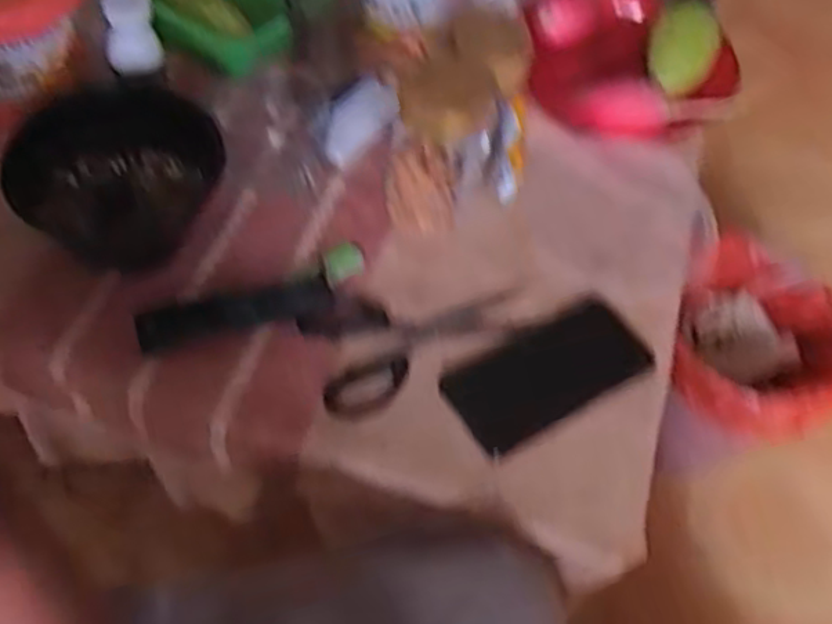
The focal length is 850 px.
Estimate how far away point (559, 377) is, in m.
0.663
